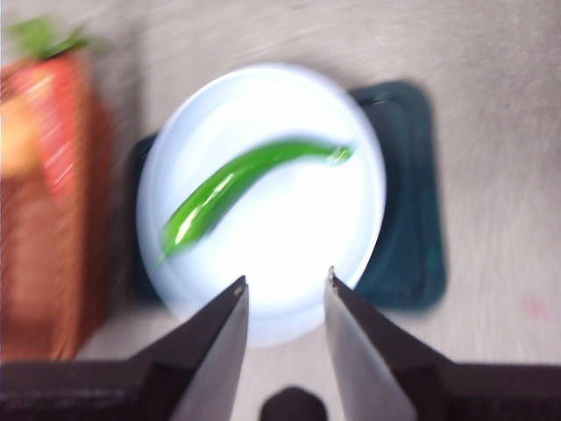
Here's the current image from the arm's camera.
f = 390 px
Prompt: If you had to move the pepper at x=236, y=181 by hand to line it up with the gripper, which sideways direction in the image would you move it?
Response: Right

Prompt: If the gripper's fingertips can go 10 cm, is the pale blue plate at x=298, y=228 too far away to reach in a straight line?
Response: Yep

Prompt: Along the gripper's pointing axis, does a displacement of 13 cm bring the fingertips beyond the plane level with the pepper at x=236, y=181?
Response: Nope

